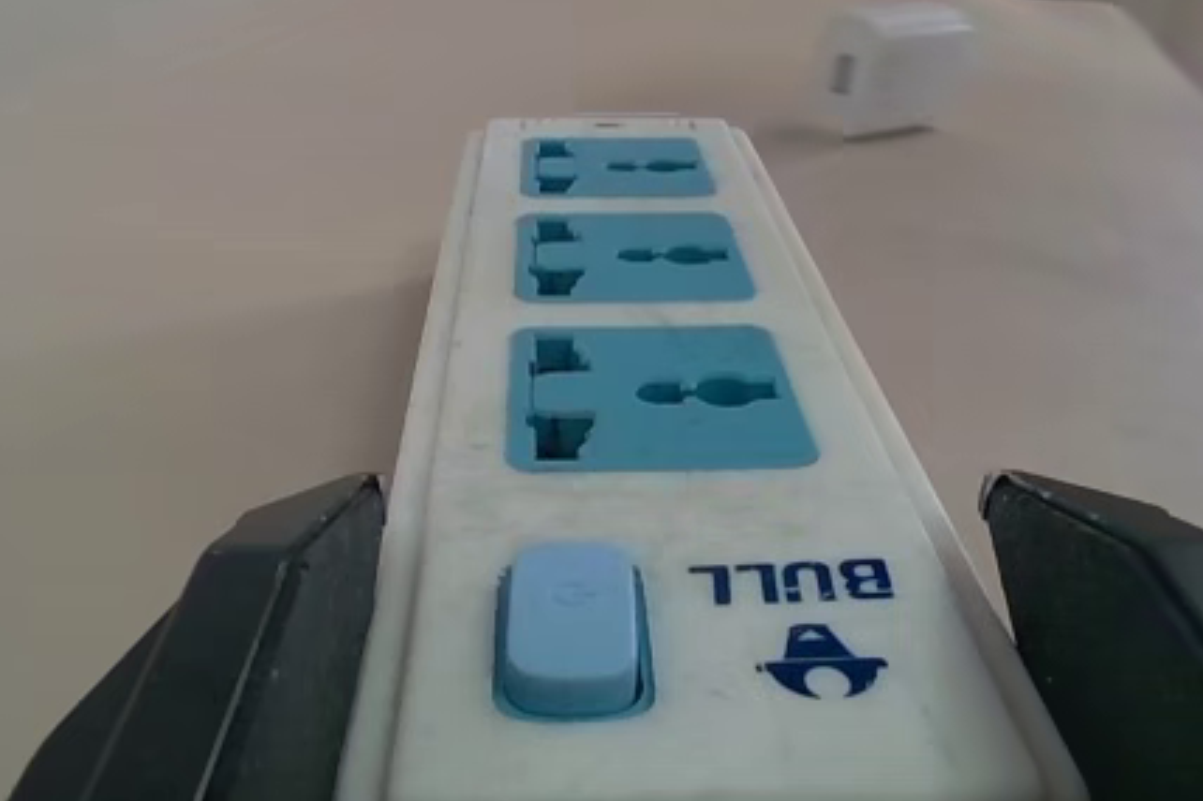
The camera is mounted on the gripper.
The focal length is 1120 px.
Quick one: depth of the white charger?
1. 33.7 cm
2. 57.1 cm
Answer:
1
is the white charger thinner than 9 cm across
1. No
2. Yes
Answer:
2
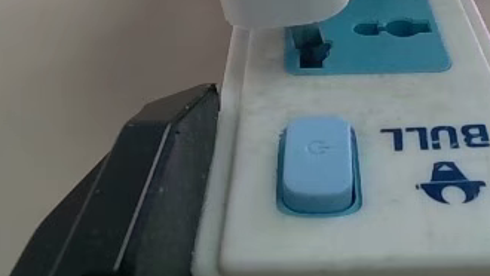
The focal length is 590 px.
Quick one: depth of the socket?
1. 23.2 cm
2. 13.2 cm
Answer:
2
